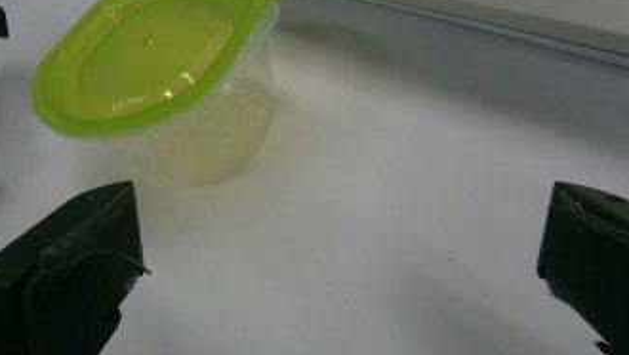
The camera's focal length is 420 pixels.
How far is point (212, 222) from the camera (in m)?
0.187
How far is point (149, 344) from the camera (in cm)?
16.4
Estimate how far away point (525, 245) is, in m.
0.143
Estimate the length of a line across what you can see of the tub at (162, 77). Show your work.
Physical size ≈ 10.0 cm
Edge pixels: (83, 16), (272, 105)
Apparent size = √((272 - 83)² + (105 - 16)²) = 209 px
